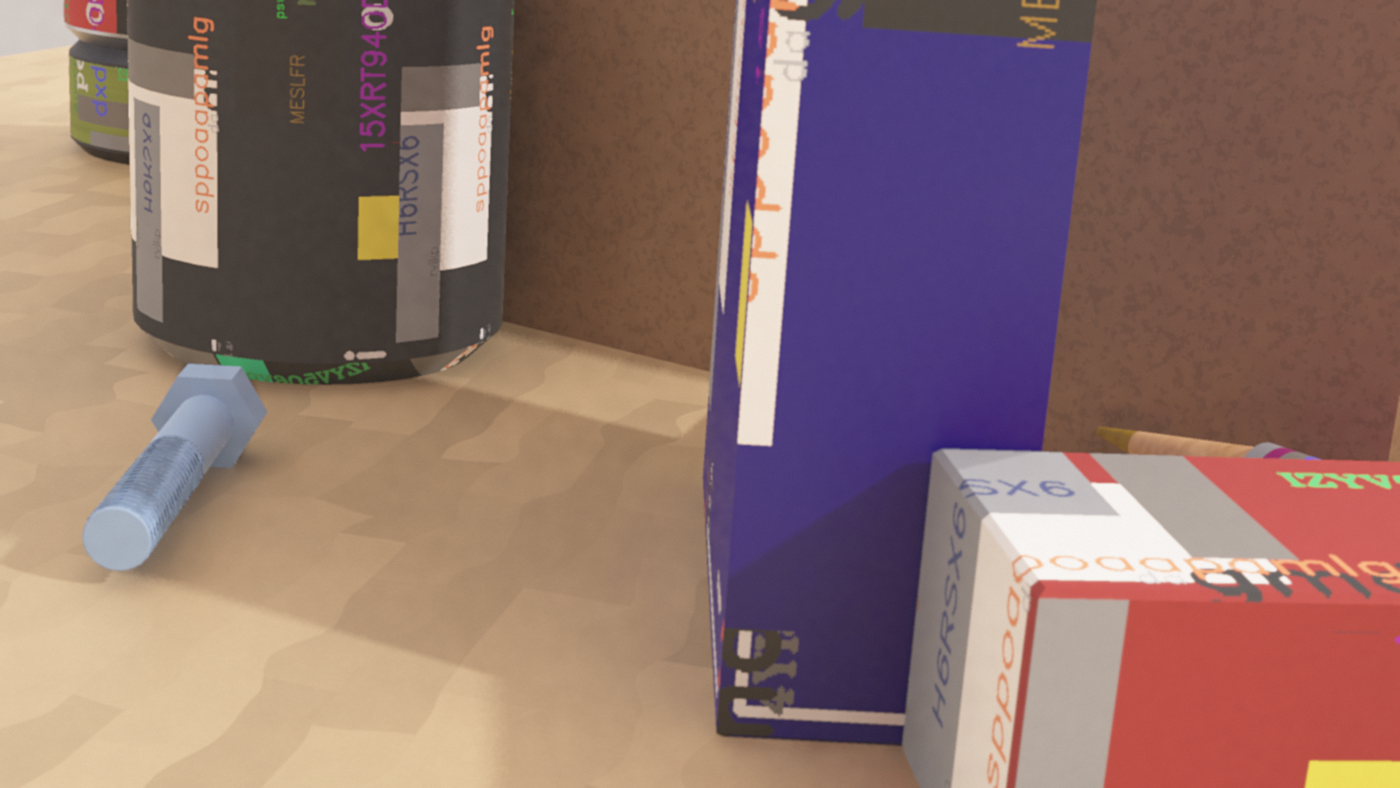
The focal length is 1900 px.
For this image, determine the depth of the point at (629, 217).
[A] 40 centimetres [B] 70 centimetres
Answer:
A
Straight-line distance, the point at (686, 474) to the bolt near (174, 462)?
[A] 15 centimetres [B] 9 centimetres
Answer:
B
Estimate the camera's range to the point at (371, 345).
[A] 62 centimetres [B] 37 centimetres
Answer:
B
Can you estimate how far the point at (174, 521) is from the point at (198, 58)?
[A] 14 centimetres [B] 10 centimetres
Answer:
B
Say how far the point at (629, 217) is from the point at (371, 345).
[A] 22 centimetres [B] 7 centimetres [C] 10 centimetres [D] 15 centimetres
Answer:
B
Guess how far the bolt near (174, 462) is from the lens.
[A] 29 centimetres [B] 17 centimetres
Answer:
A
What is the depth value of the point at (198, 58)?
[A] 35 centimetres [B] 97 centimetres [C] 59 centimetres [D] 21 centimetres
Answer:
A
